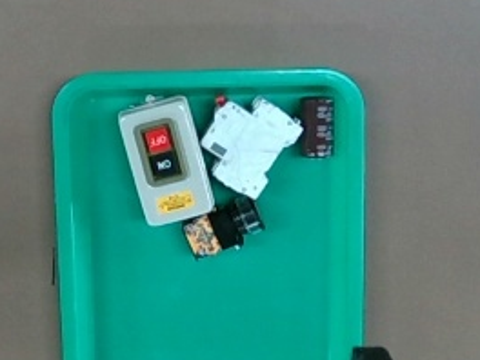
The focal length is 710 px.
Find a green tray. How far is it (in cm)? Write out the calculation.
Pixel: (228, 344)
Opposite edges: (59, 258), (362, 253)
Size in pixels = √((362 - 59)² + (258 - 253)²) = 303 px
True size ≈ 26.6 cm
Depth = focal length × true size / size in pixels = 710 × 26.6 / 303 = 62.3 cm
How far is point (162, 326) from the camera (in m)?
0.639
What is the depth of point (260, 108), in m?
0.594
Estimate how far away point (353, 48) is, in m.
0.616
